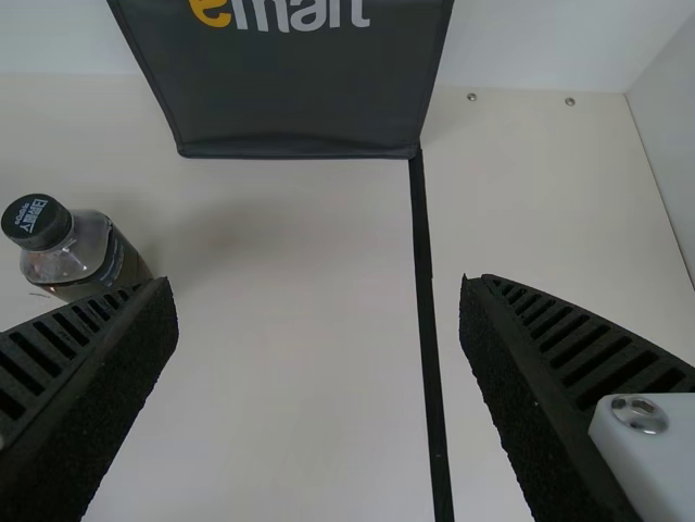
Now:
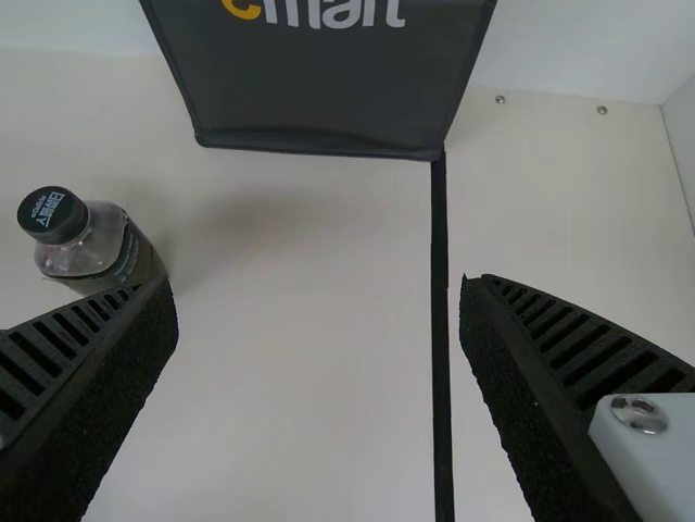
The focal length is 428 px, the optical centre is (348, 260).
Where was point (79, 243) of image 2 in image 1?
[65, 249]
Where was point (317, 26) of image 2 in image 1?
[286, 30]
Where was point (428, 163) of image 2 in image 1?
[405, 161]
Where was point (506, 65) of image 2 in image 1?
[474, 64]
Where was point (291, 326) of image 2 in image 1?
[280, 325]
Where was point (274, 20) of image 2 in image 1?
[244, 26]
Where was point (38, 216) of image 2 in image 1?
[22, 223]
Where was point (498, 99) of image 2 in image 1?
[470, 97]
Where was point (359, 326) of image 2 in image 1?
[347, 321]
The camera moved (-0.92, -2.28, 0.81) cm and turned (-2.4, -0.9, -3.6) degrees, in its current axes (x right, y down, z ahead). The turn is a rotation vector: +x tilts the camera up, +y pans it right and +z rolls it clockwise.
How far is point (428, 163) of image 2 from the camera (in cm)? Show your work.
In image 1: (405, 161)
Lens distortion: small
Corrected for the turn = (405, 161) rotated by (2.4, 0.9, 3.6) degrees = (419, 146)
Shift in y = 146 − 163 = -17 px
Pixels from centre = 146 − 260 = -114 px
Depth = (focal length × move down − pixels from centre × move ahead) / shift = (428 × (-2.28) − (-114) × 0.81) / (-17) = (-975.84 − (-92.34)) / (-17) = -883.5 / (-17) = 52.0 cm
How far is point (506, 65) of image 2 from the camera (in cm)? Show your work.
In image 1: (474, 64)
Lens distortion: small
Corrected for the turn = (474, 64) rotated by (2.4, 0.9, 3.6) degrees = (497, 50)
Shift in y = 50 − 65 = -15 px
Pixels from centre = 50 − 260 = -210 px
Depth = (focal length × move down − pixels from centre × move ahead) / shift = (428 × (-2.28) − (-210) × 0.81) / (-15) = (-975.84 − (-170.1)) / (-15) = -805.74 / (-15) = 53.7 cm
